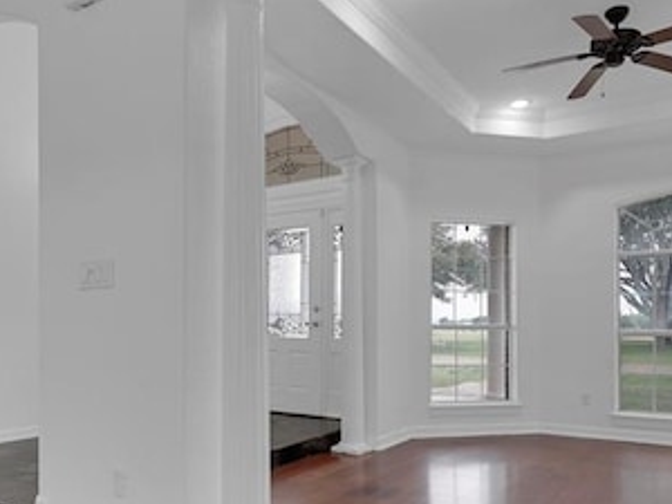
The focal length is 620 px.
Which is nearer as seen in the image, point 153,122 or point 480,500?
point 153,122

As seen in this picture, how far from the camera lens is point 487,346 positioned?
19.9 ft

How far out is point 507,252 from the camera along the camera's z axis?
6.18 meters

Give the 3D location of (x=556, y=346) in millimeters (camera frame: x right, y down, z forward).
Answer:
(2130, 936, 5969)

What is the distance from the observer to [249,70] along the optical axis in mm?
2440

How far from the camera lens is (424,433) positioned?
18.3ft

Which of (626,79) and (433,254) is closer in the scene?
(626,79)

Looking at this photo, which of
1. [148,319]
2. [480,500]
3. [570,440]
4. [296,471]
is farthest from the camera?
[570,440]

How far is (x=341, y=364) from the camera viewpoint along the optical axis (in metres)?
5.49

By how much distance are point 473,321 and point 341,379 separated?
4.92 ft

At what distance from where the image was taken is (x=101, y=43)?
2713 mm

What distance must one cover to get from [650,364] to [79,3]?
5389 millimetres

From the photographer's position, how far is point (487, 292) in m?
6.14

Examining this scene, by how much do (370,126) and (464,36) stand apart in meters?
1.19

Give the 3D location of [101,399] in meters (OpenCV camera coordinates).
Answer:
(-0.99, 0.63, 2.53)

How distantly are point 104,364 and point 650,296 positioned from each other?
198 inches

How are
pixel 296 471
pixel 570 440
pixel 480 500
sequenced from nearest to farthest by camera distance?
pixel 480 500 → pixel 296 471 → pixel 570 440

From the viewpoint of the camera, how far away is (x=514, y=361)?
602cm

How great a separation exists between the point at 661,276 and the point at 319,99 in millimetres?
3618

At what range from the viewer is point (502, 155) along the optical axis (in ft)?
20.2

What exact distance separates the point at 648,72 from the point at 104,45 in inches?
157

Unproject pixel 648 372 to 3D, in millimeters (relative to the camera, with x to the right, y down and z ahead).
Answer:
(2869, 1137, 5673)

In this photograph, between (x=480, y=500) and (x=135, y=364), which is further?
(x=480, y=500)
